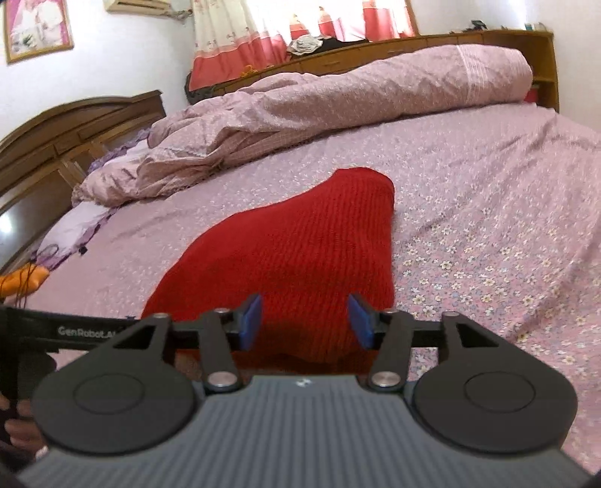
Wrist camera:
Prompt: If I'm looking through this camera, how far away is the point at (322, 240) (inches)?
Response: 8.8 in

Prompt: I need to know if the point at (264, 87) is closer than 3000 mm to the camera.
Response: yep

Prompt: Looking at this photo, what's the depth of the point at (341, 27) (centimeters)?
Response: 213.6 cm

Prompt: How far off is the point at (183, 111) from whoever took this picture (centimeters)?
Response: 116.9 cm

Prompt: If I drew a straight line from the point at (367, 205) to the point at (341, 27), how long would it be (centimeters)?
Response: 269.1 cm

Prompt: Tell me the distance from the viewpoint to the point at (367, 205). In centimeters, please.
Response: 27.6 cm

